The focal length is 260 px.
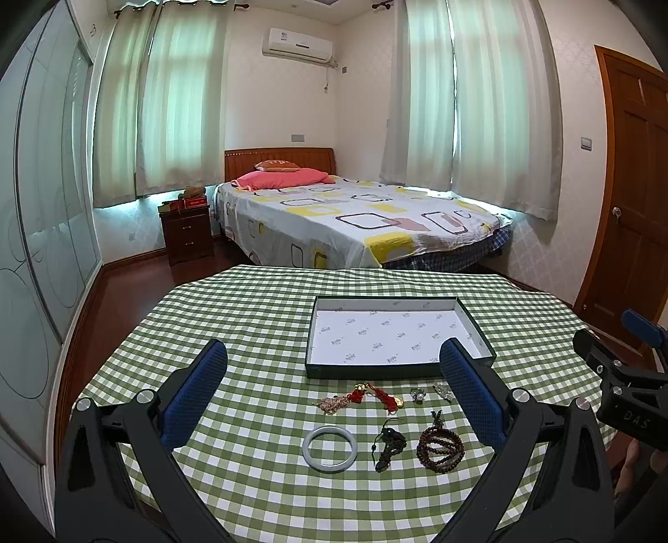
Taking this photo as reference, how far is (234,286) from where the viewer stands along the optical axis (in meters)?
0.657

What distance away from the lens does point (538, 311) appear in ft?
1.776

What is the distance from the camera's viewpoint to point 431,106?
1.737 meters

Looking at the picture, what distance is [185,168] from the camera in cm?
200.2

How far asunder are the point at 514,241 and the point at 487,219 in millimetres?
387

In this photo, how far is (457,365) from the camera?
95 mm

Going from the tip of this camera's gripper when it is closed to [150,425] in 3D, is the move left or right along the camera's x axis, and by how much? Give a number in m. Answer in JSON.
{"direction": "left", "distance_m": 0.054}

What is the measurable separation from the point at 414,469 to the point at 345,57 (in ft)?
11.685

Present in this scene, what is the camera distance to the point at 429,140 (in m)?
1.873

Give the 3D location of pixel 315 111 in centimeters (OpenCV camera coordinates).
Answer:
(-23.3, -191.8, 269.2)

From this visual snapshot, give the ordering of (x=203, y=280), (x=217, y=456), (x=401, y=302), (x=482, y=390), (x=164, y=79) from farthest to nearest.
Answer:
1. (x=164, y=79)
2. (x=203, y=280)
3. (x=401, y=302)
4. (x=217, y=456)
5. (x=482, y=390)

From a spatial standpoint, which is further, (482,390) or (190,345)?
(190,345)

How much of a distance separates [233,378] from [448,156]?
6.949 ft

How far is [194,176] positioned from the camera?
6.812 feet

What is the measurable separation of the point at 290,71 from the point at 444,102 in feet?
5.937

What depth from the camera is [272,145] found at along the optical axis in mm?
2564

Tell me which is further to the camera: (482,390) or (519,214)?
(519,214)

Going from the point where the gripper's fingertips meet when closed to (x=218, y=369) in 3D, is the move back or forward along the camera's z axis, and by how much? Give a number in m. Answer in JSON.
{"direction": "back", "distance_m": 0.027}

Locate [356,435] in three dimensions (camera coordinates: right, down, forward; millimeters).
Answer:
(29, 220, 291)

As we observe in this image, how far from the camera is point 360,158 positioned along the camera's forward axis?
2.696 metres

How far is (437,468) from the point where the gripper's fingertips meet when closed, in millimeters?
266

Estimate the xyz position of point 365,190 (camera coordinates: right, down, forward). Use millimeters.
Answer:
(246, -647, 2017)

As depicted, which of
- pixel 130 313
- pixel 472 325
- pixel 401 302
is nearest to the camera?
pixel 472 325

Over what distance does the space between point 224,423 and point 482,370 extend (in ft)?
1.137

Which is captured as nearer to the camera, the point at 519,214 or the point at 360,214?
the point at 360,214

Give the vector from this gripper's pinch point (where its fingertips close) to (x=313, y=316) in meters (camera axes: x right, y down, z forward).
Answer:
(-0.042, 0.057, 0.369)

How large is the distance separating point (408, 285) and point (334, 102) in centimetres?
301.4
